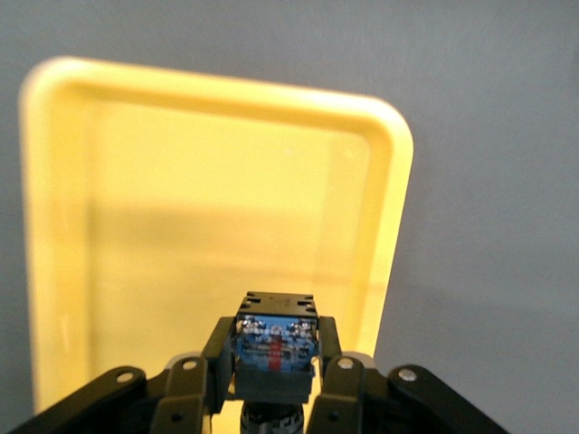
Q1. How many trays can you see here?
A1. There is one tray.

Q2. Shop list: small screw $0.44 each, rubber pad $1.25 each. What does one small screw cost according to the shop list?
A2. $0.44 each

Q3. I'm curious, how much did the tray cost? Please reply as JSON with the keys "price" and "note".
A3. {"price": null, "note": "The photo doesn't show what the tray cost, so I can't tell."}

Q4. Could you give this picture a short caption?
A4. A black robotic gripper hovers over an empty yellow tray on a grey surface.

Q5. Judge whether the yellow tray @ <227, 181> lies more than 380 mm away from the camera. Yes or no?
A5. No.

